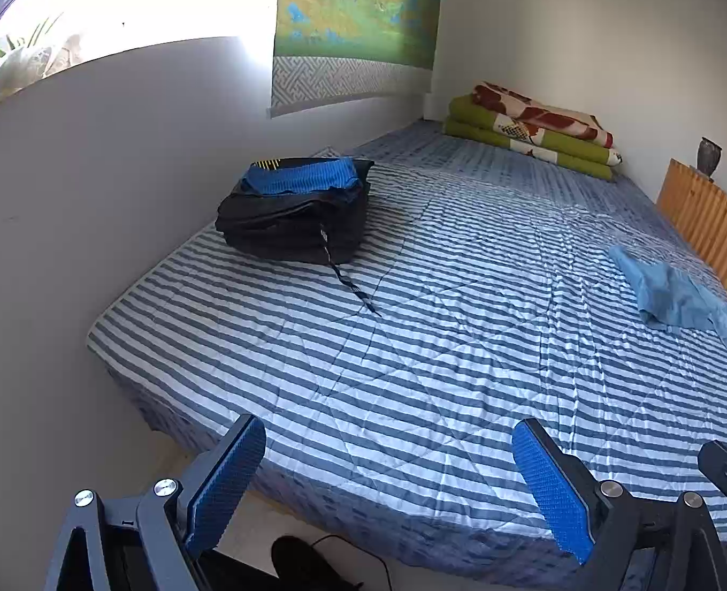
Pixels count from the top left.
Operator: What's the range from the camera to pixel (442,205)? Answer in cm. Digits only.
Robot: 74.2
Operator: What's the range from the camera to pixel (308,310)? Answer in cm. Digits only.
Robot: 45.5
Operator: What's the range from the camera to pixel (443,109)? Answer in cm. Digits only.
Robot: 181.8
Operator: What's the range from the camera to pixel (567,274)? Answer in cm. Digits only.
Robot: 52.9
